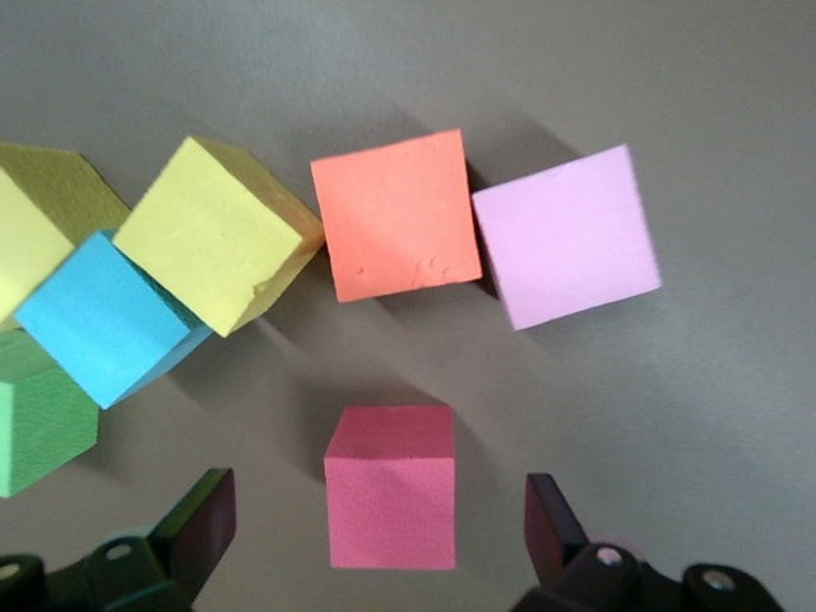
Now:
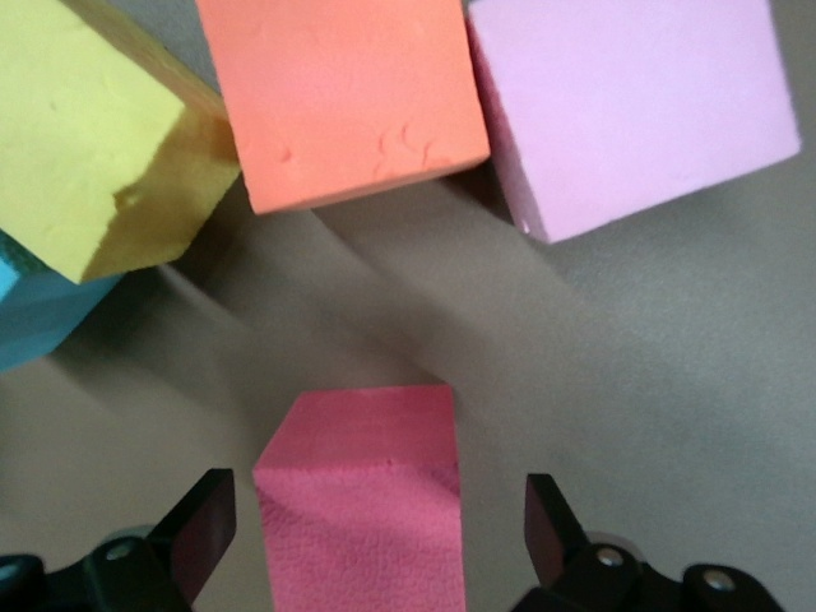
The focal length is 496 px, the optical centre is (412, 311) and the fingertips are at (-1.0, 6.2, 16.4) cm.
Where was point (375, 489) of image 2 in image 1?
[401, 473]
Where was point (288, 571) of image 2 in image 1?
[341, 524]
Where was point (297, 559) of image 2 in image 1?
[348, 516]
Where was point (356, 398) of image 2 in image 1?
[385, 412]
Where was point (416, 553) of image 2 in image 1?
[424, 516]
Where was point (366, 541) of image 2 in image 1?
[393, 507]
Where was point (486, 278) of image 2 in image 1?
[479, 336]
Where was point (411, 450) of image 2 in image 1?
[424, 449]
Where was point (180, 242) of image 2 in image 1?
[271, 302]
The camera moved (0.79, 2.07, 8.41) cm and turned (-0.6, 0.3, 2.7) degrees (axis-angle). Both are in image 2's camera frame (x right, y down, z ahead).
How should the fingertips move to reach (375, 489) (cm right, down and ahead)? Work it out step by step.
Match in image 1: (401, 473)
Lens distortion: small
With the camera's turn undone = (401, 473) rotated by (0.6, -0.3, -2.7) degrees = (406, 468)
Parallax in x = 406 - 375 = 31 px
Pixels from centre = 406 - 412 = -6 px
Depth = (focal length * move right - pixels from centre * move ahead) / parallax = (496 * 0.79 - (-6) * 8.41) / 31 = (391.84 - (-50.46)) / 31 = 442.3 / 31 = 14.3 cm
Right of the camera = (x - centre x) * depth / focal length = (375 - 412) * 14.3 / 496 = -1.1 cm
Down from the camera = (y - centre y) * depth / focal length = (489 - 311) * 14.3 / 496 = 5.1 cm
From the fingertips = (right, down, depth) - fingertips = (-1.1, 5.1, 14.3) - (-1.0, 6.2, 16.4) = (-0.1, -1.1, -2.1) cm
Is that point where the fingertips would close? maybe
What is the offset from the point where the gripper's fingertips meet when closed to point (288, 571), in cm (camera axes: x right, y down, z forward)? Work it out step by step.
Match in image 1: (341, 524)
Lens distortion: small
With the camera's turn undone = (341, 524) rotated by (0.6, -0.3, -2.7) degrees = (349, 521)
Parallax in x = 349 - 288 = 61 px
Pixels from centre = 349 - 412 = -63 px
Depth = (focal length * move right - pixels from centre * move ahead) / parallax = (496 * 0.79 - (-63) * 8.41) / 61 = (391.84 - (-529.83)) / 61 = 921.67 / 61 = 15.1 cm
Right of the camera = (x - centre x) * depth / focal length = (288 - 412) * 15.1 / 496 = -3.8 cm
Down from the camera = (y - centre y) * depth / focal length = (571 - 311) * 15.1 / 496 = 7.9 cm
From the fingertips = (right, down, depth) - fingertips = (-3.8, 7.9, 15.1) - (-1.0, 6.2, 16.4) = (-2.8, 1.7, -1.3) cm
Is that point where the fingertips would close? maybe
